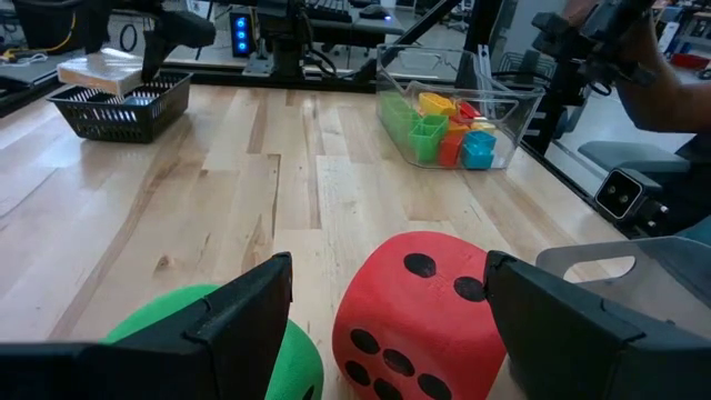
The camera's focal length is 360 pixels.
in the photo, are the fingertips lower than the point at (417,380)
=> No.
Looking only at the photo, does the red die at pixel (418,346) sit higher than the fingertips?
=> No.
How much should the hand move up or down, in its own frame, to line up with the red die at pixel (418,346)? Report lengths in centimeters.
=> It's 5.6 centimeters down in the gripper's frame.
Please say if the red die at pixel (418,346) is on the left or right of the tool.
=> Right, I think.
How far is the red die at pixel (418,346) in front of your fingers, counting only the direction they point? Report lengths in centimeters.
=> Approx. 2.9 centimeters.
